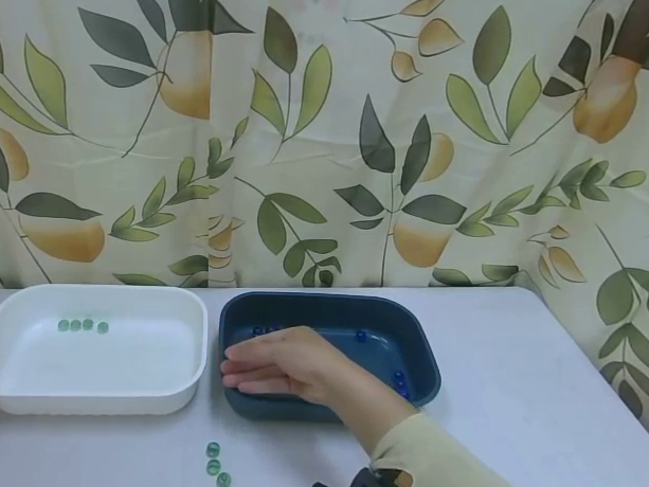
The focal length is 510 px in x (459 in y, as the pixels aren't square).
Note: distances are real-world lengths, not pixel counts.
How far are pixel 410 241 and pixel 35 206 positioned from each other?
49.7 centimetres

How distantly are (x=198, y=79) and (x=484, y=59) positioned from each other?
12.48 inches

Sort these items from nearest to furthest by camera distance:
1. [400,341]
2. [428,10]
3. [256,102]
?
1. [428,10]
2. [256,102]
3. [400,341]

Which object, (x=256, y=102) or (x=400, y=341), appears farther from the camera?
(x=400, y=341)

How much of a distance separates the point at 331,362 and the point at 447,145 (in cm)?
34.1

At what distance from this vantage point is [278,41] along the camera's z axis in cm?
50.1

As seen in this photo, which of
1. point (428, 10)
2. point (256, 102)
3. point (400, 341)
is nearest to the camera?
point (428, 10)

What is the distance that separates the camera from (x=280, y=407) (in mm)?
587

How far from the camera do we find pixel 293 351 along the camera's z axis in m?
0.48

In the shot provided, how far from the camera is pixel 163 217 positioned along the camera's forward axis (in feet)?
2.06

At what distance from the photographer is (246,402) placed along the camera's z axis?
0.58 metres

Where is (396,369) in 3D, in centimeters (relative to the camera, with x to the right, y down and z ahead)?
(8.4, 16.8, 65.8)

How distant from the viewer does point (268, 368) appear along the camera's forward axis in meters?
0.52

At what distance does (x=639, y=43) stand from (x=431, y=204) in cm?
30.5

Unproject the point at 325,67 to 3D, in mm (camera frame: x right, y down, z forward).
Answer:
(3, -208, 531)

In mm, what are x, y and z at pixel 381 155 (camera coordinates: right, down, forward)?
(66, -114, 599)

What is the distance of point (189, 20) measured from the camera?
474 millimetres

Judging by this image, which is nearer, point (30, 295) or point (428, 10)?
point (428, 10)

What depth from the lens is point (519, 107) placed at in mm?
592

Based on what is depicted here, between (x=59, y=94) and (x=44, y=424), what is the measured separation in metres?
0.38

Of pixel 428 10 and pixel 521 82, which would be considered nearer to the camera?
pixel 428 10

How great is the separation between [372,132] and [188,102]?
21.1 cm

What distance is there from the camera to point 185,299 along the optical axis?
656mm
